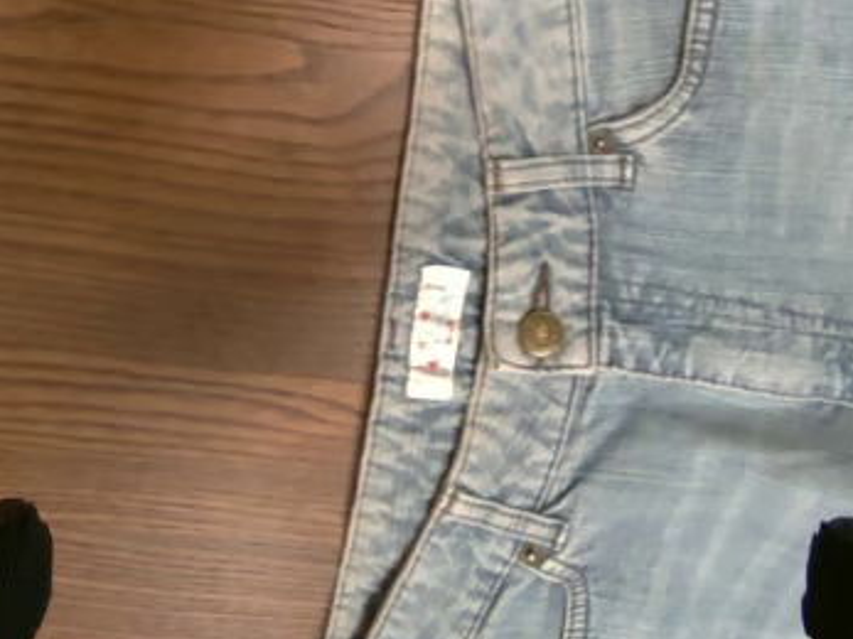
The gripper should point straight at the denim. How far must it move in each in-plane direction? Roughly is fine. Don't use digits.
Answer:
Right: fourteen centimetres and up: zero centimetres
